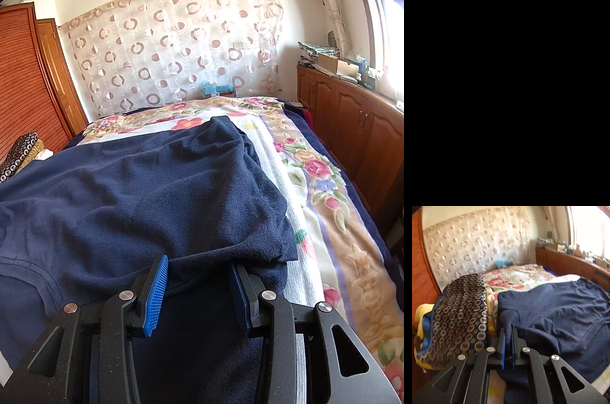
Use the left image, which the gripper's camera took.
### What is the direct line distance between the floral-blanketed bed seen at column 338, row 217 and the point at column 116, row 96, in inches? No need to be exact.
93 inches

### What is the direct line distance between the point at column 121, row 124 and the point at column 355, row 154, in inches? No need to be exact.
67 inches

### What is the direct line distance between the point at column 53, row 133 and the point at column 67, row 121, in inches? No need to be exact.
8 inches

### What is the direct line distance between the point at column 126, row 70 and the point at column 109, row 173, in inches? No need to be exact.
85 inches

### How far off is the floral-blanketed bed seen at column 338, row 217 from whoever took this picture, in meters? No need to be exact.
0.47 meters

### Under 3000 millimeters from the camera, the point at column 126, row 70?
Yes

